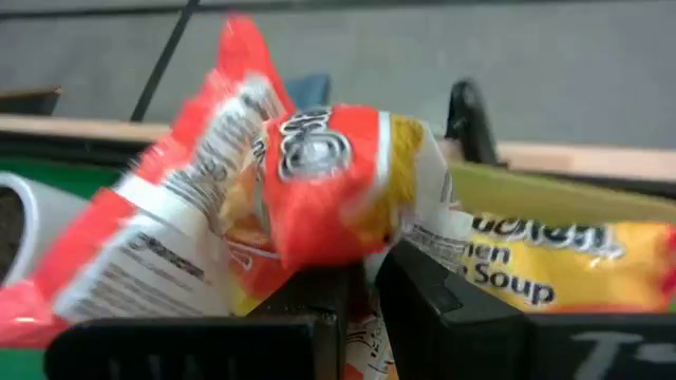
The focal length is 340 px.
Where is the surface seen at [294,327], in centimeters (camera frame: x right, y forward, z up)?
(-0.4, 3.5, -1.4)

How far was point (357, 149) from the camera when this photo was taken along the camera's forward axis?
74 millimetres

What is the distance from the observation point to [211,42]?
1539 millimetres

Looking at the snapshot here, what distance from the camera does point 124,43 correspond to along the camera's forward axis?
1.71 metres

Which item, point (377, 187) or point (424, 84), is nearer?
point (377, 187)

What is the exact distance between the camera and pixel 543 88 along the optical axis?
1.09m

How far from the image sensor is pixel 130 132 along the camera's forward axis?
0.28 metres

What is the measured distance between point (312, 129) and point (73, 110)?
2.01 meters

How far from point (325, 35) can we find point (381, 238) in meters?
1.47

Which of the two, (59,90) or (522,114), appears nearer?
(522,114)

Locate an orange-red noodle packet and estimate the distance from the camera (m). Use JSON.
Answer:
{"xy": [317, 190], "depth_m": 0.072}

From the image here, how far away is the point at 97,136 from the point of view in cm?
27.8

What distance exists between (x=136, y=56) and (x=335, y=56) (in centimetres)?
100.5

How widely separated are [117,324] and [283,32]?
1.61 m

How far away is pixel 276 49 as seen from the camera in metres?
1.45

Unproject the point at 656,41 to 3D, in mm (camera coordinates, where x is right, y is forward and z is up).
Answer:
(973, 1050, 452)

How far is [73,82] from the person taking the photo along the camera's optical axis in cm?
169.9

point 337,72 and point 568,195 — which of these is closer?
point 568,195
